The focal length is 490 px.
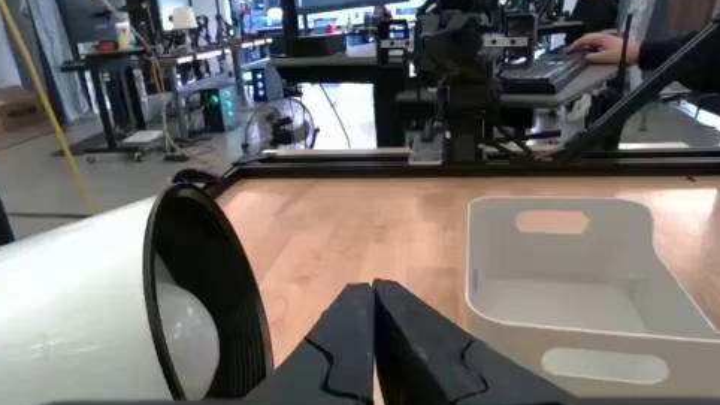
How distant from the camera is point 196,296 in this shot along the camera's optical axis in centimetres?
23.1

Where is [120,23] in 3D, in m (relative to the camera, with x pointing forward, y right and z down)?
(4.000, -2.056, -1.538)

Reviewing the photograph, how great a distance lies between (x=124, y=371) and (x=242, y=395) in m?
0.094

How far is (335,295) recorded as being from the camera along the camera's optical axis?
17.80 inches

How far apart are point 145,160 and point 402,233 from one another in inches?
152.70

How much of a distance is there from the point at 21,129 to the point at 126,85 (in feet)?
4.656

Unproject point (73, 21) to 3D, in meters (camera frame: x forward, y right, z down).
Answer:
(3.987, -2.467, -1.562)

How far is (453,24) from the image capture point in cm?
53.1

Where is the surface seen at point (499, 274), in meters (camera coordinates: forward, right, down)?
(0.459, 0.128, 0.067)

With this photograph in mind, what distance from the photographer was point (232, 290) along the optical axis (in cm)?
23.9

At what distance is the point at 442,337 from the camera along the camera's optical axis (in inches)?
3.04

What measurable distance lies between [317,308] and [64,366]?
0.303m

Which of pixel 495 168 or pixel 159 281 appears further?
pixel 495 168

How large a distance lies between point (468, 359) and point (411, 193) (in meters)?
0.624

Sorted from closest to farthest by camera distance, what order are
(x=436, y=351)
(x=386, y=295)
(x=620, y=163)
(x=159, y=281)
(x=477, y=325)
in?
(x=436, y=351) < (x=386, y=295) < (x=159, y=281) < (x=477, y=325) < (x=620, y=163)

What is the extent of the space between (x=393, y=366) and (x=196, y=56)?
15.144ft

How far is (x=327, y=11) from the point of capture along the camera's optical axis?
4.205ft

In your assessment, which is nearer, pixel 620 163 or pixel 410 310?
pixel 410 310

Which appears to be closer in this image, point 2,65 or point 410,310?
point 410,310

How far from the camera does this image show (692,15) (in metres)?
2.442

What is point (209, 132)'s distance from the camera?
15.331ft

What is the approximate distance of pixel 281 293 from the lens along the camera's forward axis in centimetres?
46.0

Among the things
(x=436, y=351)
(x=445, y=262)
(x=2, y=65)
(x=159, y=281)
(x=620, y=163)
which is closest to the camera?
(x=436, y=351)
